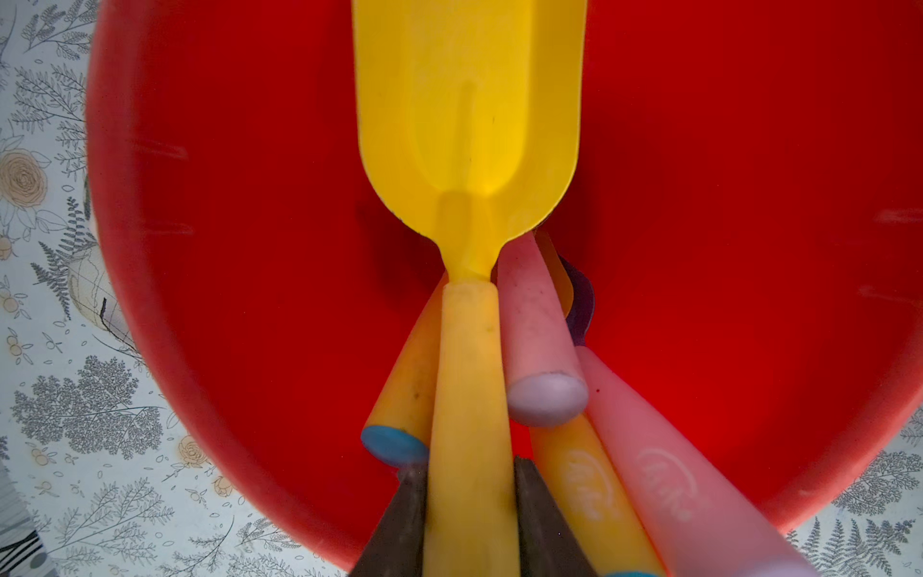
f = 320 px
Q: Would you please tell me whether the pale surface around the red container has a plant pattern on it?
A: Yes, the pale surface is printed with leaves and flowers.
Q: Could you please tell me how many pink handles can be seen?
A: Two pink handles
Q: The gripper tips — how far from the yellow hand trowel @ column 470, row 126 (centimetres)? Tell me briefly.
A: approx 10.2 cm
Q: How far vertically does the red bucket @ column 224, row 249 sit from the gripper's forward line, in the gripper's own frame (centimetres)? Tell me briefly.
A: 5.5 cm up in the tool frame.
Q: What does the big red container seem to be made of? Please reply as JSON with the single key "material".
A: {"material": "plastic"}
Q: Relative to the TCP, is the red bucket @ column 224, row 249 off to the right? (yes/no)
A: no
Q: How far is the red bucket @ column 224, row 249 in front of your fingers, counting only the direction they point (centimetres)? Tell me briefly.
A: Close to 2.8 cm.
